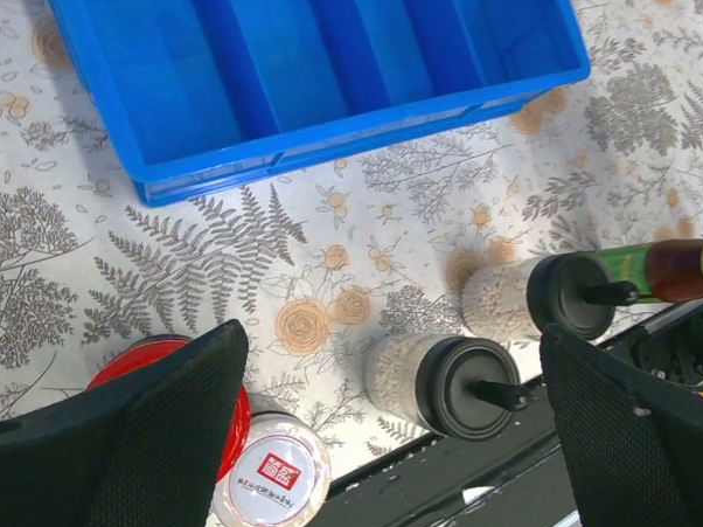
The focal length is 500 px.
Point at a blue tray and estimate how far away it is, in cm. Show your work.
Position in the image: (256, 78)
Edges: (92, 92), (541, 92)
Size in the image = 541 − 92 = 449 px
Physical size ≈ 29.0 cm
Distance = focal length × physical size ÷ size in the image = 500 × 29.0 ÷ 449 = 32.3 cm
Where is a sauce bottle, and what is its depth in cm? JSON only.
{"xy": [679, 269], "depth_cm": 38.7}
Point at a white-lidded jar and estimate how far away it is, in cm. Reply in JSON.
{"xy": [270, 494], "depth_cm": 25.2}
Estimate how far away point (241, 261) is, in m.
0.351
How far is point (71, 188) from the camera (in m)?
0.311
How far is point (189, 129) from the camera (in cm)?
34.1
